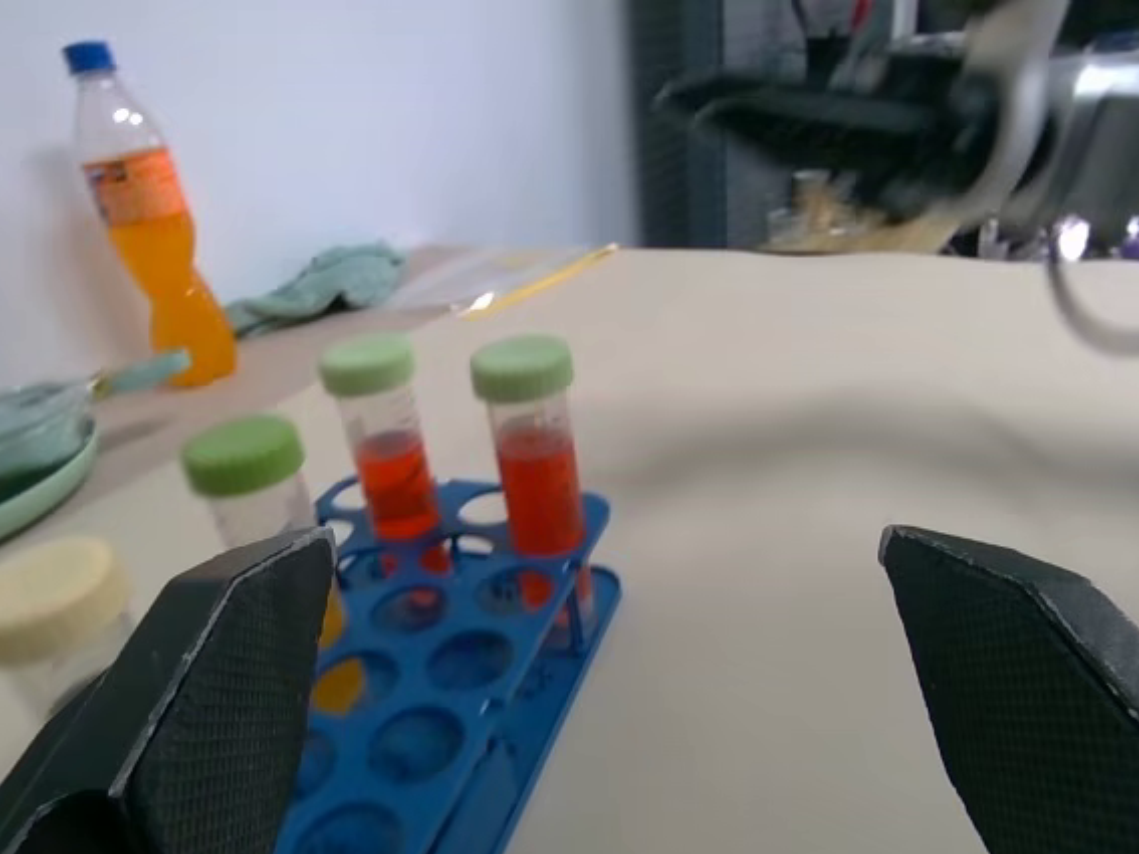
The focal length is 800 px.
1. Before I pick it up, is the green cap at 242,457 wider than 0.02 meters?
yes
